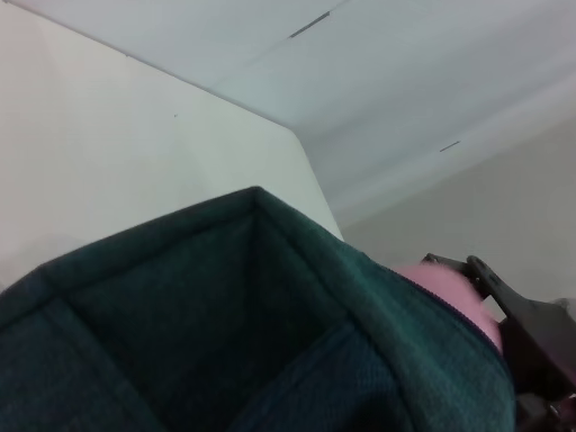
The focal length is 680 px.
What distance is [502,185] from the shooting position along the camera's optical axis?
1467mm

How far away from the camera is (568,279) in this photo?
1.438 meters

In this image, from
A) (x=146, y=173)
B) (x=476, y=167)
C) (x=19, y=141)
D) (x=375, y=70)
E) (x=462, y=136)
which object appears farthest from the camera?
(x=476, y=167)

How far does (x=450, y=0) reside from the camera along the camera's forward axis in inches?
27.84

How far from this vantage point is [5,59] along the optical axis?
1.402 feet

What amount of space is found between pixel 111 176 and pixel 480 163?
3.728 ft

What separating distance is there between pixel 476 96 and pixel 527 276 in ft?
1.853

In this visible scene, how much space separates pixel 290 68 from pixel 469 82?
0.358 meters

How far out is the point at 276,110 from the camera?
82.3 cm

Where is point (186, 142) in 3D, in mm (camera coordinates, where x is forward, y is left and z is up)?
(612, 91, 66)

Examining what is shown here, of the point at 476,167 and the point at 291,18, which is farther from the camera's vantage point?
the point at 476,167

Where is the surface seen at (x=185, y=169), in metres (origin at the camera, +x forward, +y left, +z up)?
(0.584, 0.088, 0.040)

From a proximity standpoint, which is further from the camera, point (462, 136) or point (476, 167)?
point (476, 167)

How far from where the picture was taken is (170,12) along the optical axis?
550 mm

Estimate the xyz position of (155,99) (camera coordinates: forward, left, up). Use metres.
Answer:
(0.597, 0.116, 0.102)

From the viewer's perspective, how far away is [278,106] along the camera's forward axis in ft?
2.658

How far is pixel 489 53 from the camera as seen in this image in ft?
2.936

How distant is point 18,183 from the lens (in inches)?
15.13

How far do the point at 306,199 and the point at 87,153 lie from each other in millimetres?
424

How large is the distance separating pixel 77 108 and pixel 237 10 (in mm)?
179

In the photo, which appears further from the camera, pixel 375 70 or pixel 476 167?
pixel 476 167

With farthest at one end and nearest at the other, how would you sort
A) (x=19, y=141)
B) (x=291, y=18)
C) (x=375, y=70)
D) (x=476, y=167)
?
(x=476, y=167), (x=375, y=70), (x=291, y=18), (x=19, y=141)

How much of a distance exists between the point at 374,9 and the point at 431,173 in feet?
2.568
